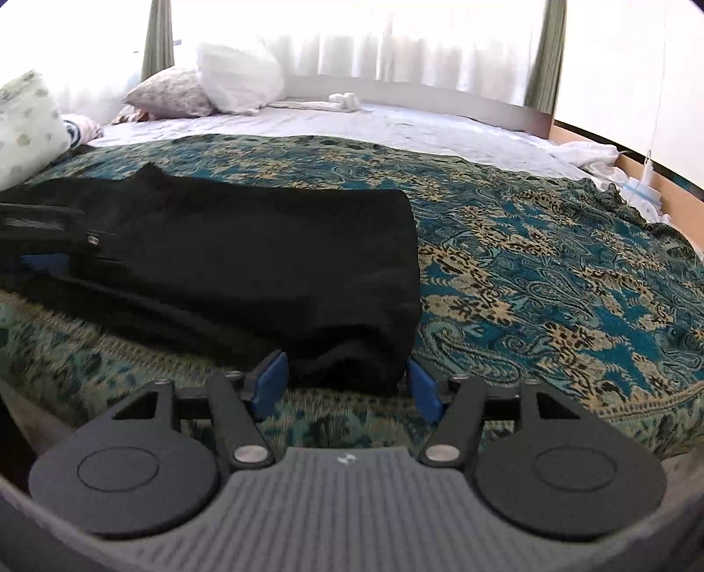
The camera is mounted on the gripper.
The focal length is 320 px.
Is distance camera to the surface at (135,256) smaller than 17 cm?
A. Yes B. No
B
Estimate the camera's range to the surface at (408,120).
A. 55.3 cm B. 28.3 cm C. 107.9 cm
C
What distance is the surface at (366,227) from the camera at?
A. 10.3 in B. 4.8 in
A
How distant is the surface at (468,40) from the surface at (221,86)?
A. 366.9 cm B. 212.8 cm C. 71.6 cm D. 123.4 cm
D
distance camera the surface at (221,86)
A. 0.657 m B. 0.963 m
B
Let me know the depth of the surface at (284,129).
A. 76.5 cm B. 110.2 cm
A
